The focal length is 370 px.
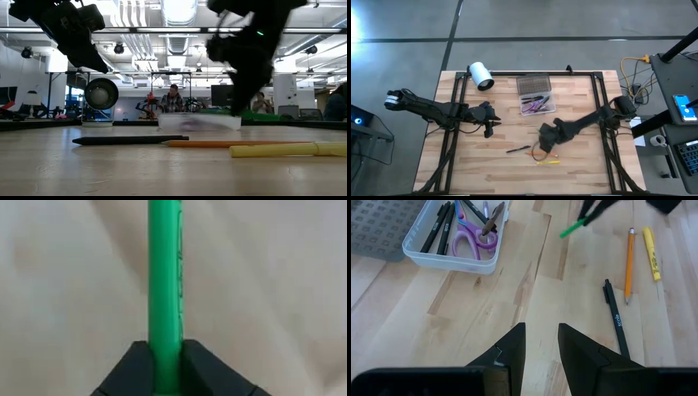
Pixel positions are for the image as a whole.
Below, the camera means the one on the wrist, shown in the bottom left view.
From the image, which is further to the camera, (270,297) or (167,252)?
(270,297)

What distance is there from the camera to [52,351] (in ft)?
0.459

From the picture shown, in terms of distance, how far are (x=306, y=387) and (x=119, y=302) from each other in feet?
0.271

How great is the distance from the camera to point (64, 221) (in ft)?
0.467

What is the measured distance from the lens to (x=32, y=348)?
139 millimetres

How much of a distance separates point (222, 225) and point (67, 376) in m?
0.085

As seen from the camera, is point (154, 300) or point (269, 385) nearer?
point (154, 300)

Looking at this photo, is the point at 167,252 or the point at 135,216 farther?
the point at 135,216

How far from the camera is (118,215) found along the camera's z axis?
14.6 centimetres

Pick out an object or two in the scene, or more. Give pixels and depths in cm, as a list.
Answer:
- green pen (164, 230): 10.0 cm

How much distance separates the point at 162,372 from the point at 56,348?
60 millimetres

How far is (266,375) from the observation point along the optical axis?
0.502 feet

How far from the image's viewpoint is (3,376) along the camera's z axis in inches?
5.38

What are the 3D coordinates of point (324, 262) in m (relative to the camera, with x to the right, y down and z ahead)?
(0.061, -0.015, 0.158)

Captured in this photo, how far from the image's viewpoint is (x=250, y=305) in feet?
0.502

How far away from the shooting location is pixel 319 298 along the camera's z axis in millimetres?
158

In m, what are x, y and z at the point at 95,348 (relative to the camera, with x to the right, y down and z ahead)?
(-0.030, 0.020, 0.143)

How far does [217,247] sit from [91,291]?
0.174 feet
